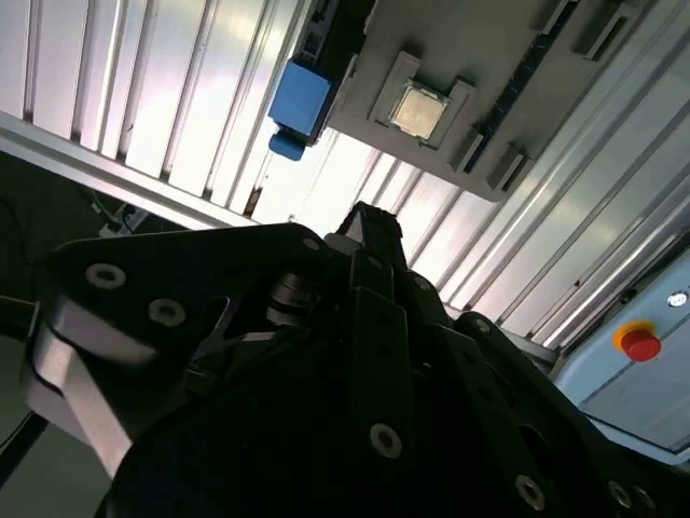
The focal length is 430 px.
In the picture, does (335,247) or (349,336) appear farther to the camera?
(335,247)

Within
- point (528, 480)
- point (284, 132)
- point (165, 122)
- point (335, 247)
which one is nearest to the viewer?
point (528, 480)

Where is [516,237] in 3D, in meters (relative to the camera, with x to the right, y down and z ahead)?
(0.162, -0.018, 0.397)

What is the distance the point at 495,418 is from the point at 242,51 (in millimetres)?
328

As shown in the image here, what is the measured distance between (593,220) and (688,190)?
3.06 inches

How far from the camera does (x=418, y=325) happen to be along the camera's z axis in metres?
0.110

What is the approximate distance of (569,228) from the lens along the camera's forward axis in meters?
0.389

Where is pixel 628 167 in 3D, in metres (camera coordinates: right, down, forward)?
(0.241, -0.075, 0.357)

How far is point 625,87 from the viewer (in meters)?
0.325

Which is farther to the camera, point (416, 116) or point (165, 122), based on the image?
point (165, 122)

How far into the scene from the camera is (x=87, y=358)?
0.069 m

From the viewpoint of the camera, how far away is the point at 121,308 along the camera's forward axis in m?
0.069

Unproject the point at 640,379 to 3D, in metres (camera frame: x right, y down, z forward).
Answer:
(0.304, 0.125, 0.431)

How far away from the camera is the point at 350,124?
0.342 m

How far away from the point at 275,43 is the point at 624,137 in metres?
0.289

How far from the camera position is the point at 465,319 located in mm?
120

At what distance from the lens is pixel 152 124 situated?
36.0cm

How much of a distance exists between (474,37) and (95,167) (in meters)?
0.337

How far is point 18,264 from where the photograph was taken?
1470mm

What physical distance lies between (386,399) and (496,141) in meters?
0.315

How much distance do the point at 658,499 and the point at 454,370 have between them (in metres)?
0.045

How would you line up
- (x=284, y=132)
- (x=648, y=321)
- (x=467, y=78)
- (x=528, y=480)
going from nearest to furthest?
(x=528, y=480), (x=284, y=132), (x=467, y=78), (x=648, y=321)

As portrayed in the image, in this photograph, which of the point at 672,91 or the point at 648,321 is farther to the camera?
the point at 648,321
